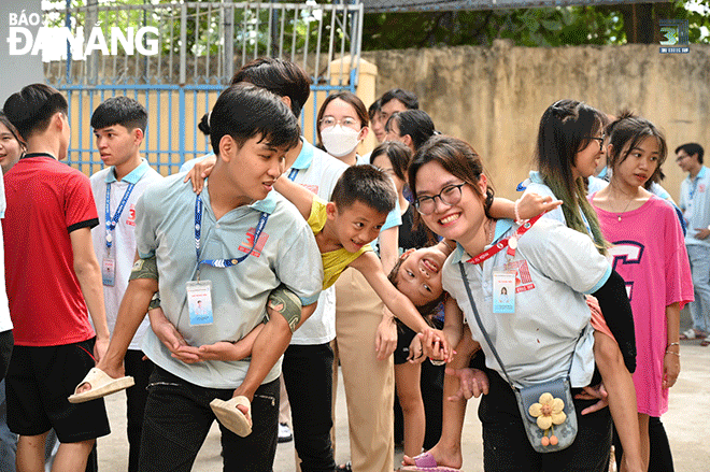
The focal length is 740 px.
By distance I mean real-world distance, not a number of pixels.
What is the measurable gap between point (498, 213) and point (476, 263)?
170 mm

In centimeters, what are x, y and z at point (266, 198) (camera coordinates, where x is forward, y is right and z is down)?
(224, -27, -11)

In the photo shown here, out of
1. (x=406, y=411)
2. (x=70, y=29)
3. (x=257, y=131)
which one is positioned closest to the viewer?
(x=257, y=131)

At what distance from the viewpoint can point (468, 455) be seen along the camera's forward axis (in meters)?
4.20

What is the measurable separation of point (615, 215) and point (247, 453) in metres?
1.89

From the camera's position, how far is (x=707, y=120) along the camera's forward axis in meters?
8.12

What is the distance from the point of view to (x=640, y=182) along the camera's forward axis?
3.17 m

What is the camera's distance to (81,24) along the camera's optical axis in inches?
320

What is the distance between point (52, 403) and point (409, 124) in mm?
2421

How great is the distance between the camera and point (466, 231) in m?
2.25

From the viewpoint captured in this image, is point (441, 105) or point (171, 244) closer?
point (171, 244)

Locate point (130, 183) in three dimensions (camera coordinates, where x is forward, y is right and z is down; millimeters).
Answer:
(3625, -1095, -257)

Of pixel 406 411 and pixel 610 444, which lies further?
pixel 406 411

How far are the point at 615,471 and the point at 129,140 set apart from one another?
9.91 ft

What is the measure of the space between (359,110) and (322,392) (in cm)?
144

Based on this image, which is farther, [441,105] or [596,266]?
[441,105]

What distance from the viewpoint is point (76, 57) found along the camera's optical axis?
8094mm

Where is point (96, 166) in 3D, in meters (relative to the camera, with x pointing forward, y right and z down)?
(7.98, -2.78, -0.75)

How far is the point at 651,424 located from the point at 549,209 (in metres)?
1.60

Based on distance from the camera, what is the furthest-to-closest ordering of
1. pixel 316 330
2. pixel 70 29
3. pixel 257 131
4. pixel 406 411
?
pixel 70 29 > pixel 406 411 > pixel 316 330 > pixel 257 131

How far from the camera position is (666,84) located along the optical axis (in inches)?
320

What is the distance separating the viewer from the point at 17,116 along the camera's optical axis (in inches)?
124

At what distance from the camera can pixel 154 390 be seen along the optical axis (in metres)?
2.27
